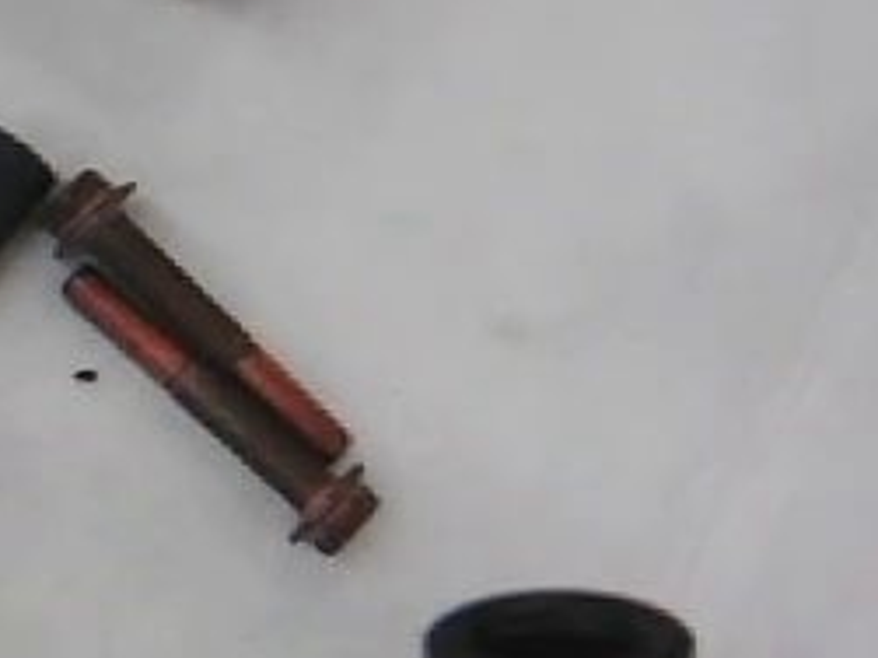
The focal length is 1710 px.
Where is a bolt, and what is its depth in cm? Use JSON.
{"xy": [330, 502], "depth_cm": 33.0}
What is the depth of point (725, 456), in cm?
37.6
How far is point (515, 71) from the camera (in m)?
0.373
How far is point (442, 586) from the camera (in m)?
0.350
